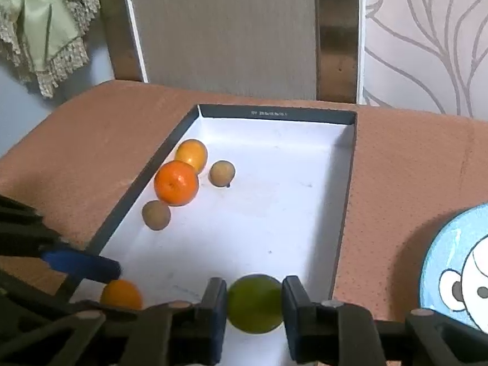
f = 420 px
The blue cartoon plate seen at (468, 272) is where the tangerine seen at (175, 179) has to end up. Which way does it move, left or right? right
Which direction on screen, down or up, brings the green lime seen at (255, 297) to the tangerine? up
Which side of the image would the blue cartoon plate seen at (468, 272) move toward on its way to the green lime, the left or the right? left
Compared with 20 mm, is the tangerine narrower? Answer yes or no. No
depth relative to the camera, the tangerine vs the green lime: farther or closer? farther
The tangerine doesn't move. Which direction in the frame, up or down, does the blue cartoon plate seen at (468, 272) have to travel to reach it? up
Taking the blue cartoon plate seen at (468, 272) as the reference, is the green lime closer or farther from the camera's point of view? closer
